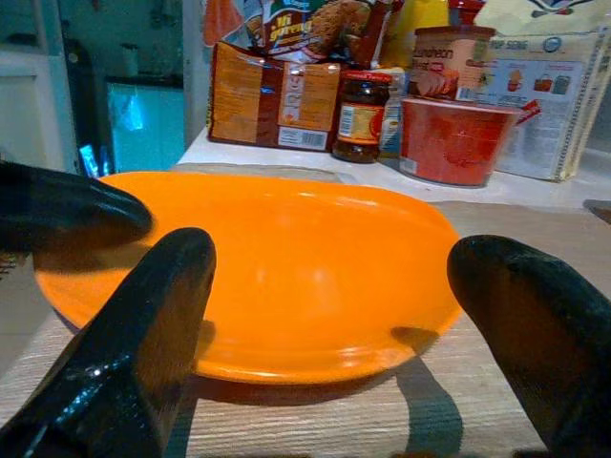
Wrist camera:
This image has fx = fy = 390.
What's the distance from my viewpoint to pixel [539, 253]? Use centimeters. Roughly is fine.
About 8 cm.
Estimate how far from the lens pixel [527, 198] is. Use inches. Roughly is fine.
About 16 in.
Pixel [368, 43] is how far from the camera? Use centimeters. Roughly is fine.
About 47 cm.
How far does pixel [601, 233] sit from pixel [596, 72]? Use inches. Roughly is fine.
About 9 in.
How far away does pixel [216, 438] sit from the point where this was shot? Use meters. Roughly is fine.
About 0.11 m.
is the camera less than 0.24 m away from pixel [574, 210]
No.
